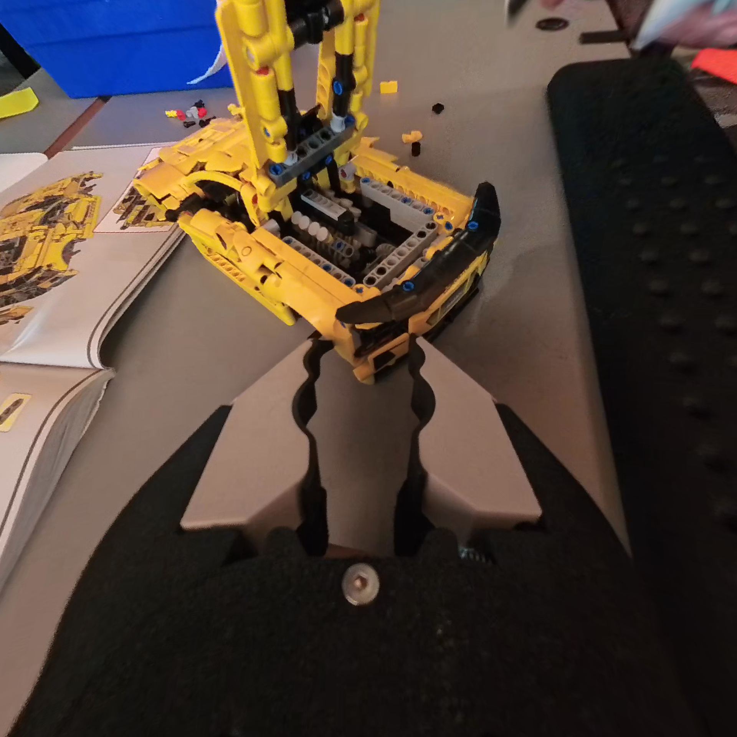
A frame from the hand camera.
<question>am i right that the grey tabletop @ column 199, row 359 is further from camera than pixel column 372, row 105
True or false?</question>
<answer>False.</answer>
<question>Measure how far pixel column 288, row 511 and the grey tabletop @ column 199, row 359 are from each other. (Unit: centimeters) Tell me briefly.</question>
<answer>It comes to 16.1 centimeters.</answer>
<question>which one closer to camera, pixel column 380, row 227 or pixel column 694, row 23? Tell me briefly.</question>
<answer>Pixel column 694, row 23.</answer>
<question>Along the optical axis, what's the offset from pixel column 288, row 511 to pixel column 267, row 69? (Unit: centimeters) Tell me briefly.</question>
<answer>Roughly 3.7 centimeters farther from the camera.</answer>
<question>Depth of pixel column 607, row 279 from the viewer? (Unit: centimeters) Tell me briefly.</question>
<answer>The depth is 17.6 centimeters.</answer>
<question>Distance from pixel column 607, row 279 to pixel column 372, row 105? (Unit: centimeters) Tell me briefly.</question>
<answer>approx 28.3 centimeters</answer>
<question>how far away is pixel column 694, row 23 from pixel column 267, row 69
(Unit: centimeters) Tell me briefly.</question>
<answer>Just about 12.3 centimeters.</answer>
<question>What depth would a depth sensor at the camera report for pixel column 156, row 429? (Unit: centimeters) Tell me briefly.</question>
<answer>Maybe 17.7 centimeters.</answer>
